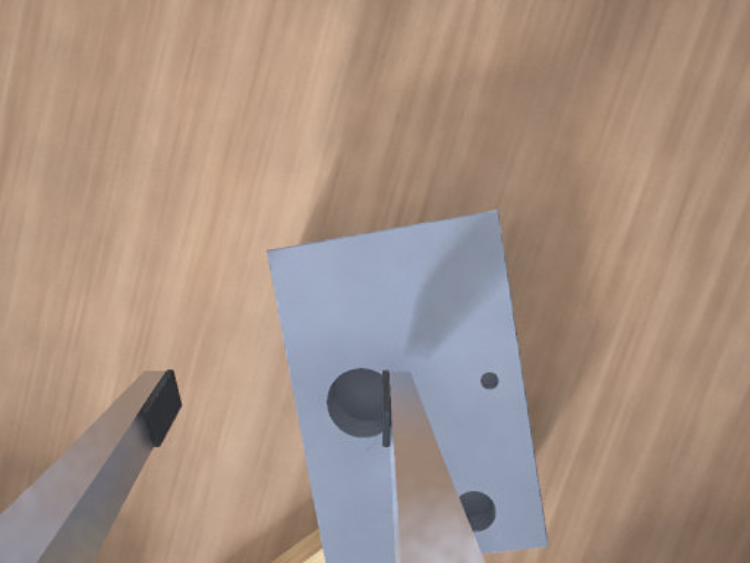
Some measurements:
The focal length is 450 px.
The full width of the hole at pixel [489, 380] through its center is 0.6 cm.
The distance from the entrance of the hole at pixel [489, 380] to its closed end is 0.5 cm.
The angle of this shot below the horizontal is 83 degrees.
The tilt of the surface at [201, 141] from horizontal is 0 degrees.
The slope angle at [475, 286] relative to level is 0 degrees.
